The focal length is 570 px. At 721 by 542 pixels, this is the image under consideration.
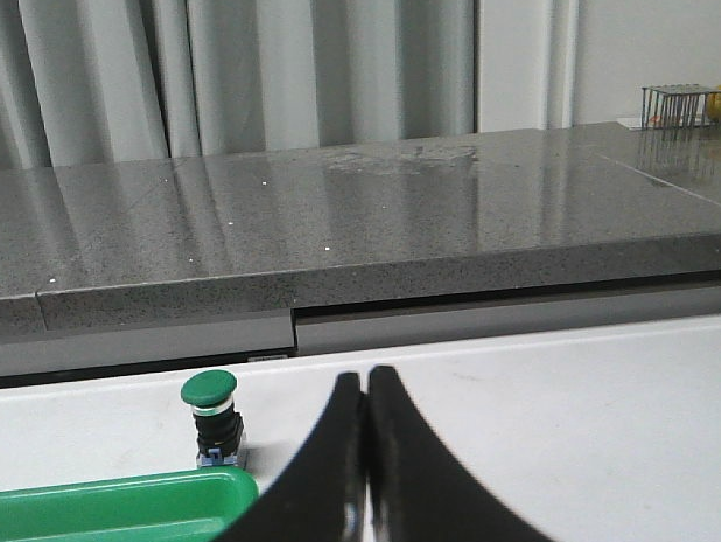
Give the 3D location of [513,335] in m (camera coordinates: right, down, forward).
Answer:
(0.158, 0.067, 0.595)

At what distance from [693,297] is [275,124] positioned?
2.683 feet

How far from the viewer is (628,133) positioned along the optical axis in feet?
3.399

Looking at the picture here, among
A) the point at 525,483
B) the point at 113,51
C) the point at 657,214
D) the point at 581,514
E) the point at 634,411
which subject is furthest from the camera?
the point at 113,51

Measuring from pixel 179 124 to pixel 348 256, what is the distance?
677 mm

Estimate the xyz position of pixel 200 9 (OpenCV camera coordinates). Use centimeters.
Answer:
(-28.2, -45.8, 100.6)

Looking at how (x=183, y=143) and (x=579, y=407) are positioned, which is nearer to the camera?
(x=579, y=407)

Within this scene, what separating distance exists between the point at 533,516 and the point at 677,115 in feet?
2.967

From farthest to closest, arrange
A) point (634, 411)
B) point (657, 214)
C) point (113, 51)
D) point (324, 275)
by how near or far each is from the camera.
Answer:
1. point (113, 51)
2. point (657, 214)
3. point (324, 275)
4. point (634, 411)

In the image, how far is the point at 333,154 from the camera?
41.32 inches

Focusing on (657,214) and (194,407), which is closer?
(194,407)

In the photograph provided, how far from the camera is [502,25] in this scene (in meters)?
1.077

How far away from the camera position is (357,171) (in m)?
0.904

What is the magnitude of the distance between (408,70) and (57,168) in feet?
2.264

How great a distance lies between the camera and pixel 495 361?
553 millimetres

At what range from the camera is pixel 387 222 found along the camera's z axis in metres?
0.654

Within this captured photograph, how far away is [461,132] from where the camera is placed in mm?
1161

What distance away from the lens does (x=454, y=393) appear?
0.510 metres

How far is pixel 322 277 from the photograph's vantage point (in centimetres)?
54.1

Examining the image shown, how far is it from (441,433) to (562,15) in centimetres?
90.6

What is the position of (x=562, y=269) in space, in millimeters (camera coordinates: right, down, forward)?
(195, -2, 557)

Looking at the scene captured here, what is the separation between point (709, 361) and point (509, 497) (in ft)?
0.872
